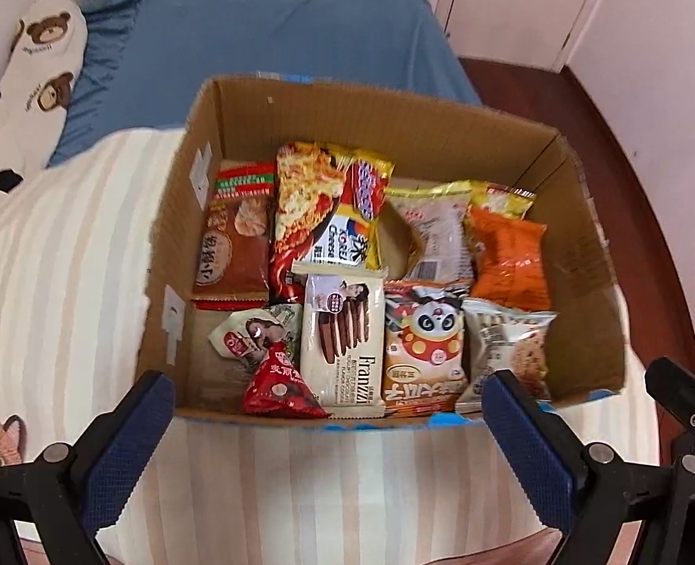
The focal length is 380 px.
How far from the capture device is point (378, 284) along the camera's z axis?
0.282 meters

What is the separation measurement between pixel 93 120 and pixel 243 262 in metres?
0.894

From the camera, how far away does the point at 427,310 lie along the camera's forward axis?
298 millimetres

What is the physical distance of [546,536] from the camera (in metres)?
0.278

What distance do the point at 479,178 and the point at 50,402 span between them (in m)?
0.472

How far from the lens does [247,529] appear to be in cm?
24.7

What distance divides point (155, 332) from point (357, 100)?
23.6 cm

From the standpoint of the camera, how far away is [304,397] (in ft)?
0.771

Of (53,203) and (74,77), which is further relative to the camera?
(74,77)

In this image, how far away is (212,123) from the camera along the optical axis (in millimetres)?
286

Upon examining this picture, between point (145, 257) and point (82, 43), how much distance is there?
3.847ft

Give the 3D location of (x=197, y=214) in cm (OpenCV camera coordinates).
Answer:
(-12.0, -5.4, 28.3)

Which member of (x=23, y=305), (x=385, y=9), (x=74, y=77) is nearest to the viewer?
(x=23, y=305)

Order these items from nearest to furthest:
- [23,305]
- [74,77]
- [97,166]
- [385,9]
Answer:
[23,305], [97,166], [74,77], [385,9]

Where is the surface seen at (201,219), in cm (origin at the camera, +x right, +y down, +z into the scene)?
(-12.1, -5.2, 29.5)

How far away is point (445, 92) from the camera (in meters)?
0.884

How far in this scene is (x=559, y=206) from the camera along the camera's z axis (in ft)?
1.057

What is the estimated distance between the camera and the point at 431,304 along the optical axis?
0.298 metres

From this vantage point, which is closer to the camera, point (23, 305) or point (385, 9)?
point (23, 305)

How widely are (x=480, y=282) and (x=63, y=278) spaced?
0.370 m

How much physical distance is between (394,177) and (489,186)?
0.324 feet

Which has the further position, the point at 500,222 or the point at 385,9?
the point at 385,9

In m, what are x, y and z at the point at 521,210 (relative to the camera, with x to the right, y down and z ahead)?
(0.182, -0.072, 0.359)
